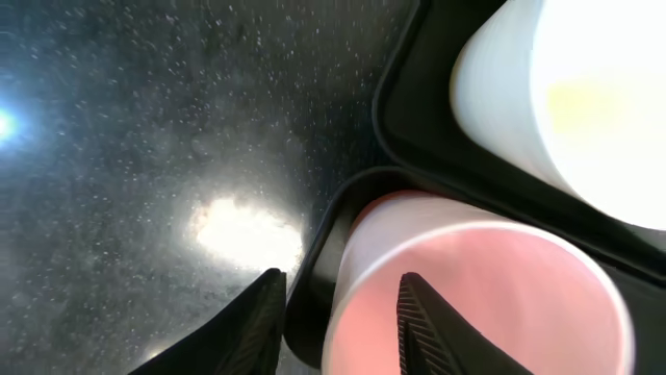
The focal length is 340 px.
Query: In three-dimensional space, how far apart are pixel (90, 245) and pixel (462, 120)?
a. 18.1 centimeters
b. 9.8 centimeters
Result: a. 18.1 centimeters
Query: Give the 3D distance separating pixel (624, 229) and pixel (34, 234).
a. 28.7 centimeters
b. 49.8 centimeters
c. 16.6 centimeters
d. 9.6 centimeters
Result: a. 28.7 centimeters
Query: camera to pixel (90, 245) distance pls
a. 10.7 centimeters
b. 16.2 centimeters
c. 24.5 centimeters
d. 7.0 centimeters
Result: b. 16.2 centimeters
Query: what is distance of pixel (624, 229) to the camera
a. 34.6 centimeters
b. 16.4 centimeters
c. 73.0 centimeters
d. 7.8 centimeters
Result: b. 16.4 centimeters
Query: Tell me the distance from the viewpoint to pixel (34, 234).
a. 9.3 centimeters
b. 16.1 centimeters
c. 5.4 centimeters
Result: b. 16.1 centimeters
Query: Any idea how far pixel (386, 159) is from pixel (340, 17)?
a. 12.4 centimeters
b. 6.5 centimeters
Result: b. 6.5 centimeters
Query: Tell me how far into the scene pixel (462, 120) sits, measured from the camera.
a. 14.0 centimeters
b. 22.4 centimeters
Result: a. 14.0 centimeters
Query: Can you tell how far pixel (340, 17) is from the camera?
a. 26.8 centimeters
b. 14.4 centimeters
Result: b. 14.4 centimeters
